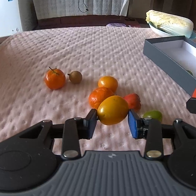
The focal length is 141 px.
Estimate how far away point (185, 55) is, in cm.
38.4
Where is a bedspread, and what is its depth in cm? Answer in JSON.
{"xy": [94, 51], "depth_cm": 36.1}
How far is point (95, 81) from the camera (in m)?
0.273
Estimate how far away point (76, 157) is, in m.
0.056
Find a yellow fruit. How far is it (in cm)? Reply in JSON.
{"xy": [113, 109], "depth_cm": 14.5}
